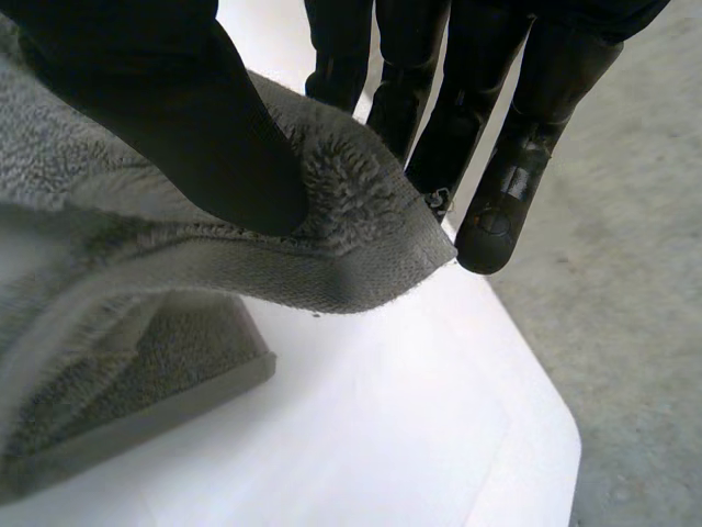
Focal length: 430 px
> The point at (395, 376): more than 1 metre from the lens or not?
nope
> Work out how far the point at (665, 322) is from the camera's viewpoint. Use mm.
542
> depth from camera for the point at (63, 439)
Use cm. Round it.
21
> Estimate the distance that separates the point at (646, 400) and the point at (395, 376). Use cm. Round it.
41
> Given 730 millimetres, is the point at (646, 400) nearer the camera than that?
yep
